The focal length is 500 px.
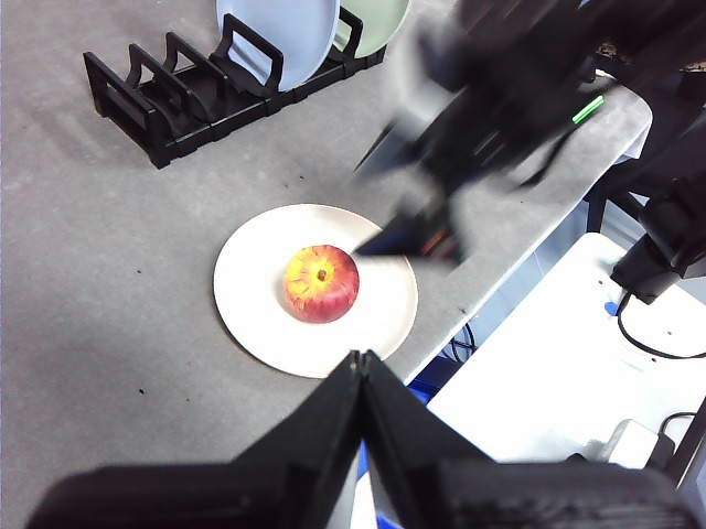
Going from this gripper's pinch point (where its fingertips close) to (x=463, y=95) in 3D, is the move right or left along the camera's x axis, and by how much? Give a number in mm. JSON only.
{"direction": "right", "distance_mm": 58}

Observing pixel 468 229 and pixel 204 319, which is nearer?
pixel 204 319

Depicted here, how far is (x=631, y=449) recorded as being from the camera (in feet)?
1.143

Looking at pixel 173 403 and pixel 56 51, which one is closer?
pixel 173 403

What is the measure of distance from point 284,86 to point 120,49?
8.91 inches

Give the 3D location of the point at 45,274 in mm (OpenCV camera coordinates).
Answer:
(-287, 9, 458)

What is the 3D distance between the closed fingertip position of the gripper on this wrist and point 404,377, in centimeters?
35.3

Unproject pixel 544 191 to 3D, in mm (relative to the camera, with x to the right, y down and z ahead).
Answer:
(243, -98, 666)

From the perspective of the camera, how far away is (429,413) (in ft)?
0.311

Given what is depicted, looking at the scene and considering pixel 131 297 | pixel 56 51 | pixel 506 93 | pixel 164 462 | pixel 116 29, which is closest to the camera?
pixel 506 93

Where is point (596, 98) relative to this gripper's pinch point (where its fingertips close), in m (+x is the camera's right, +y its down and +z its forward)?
(0.143, -0.129, 0.175)

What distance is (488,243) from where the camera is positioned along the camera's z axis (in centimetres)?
59.3

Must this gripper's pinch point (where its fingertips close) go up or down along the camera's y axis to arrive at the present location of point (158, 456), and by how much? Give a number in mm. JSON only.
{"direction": "down", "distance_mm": 123}

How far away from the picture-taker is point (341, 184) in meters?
0.600

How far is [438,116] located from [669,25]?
12.7 centimetres

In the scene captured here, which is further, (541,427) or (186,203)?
(186,203)

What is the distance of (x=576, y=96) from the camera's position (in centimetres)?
27.2

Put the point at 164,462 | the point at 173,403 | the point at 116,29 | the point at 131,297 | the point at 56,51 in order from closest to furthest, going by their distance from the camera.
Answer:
the point at 164,462 < the point at 173,403 < the point at 131,297 < the point at 56,51 < the point at 116,29

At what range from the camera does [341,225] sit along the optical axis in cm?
55.1

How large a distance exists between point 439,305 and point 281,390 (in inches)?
7.41

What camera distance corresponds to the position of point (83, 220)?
1.636 feet

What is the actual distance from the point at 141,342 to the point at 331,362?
168mm

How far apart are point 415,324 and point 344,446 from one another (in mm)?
419

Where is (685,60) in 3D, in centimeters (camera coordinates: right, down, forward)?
(17.5, -11.1, 27.0)

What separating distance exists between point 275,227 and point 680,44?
0.379 m

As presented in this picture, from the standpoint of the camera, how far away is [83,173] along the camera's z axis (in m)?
0.531

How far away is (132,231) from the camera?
1.650 ft
